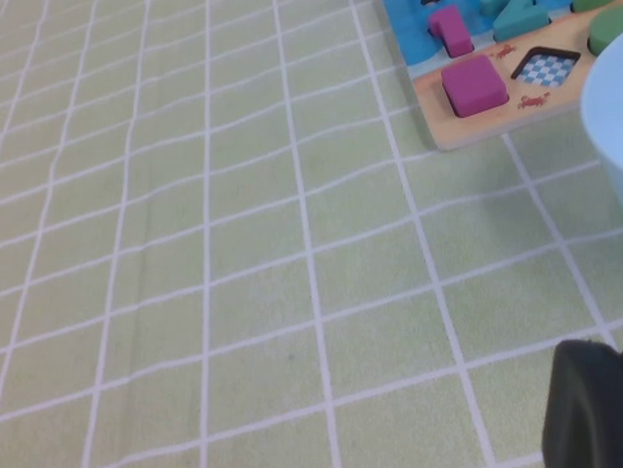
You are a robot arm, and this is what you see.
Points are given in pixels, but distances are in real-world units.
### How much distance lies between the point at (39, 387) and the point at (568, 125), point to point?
25 centimetres

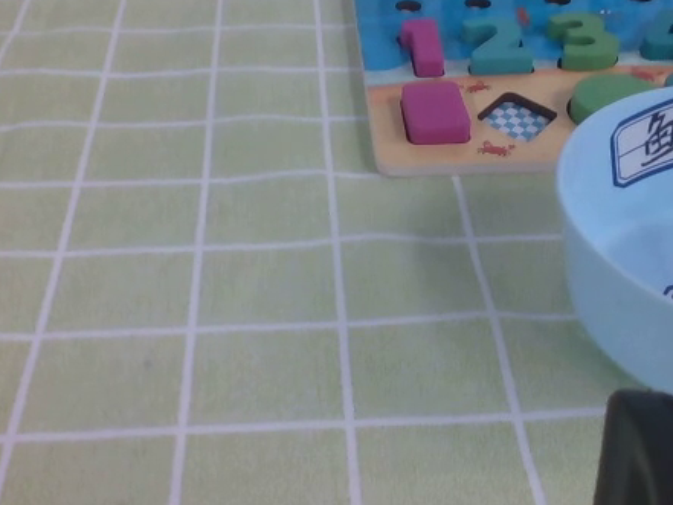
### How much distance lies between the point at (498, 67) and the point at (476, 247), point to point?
11 centimetres

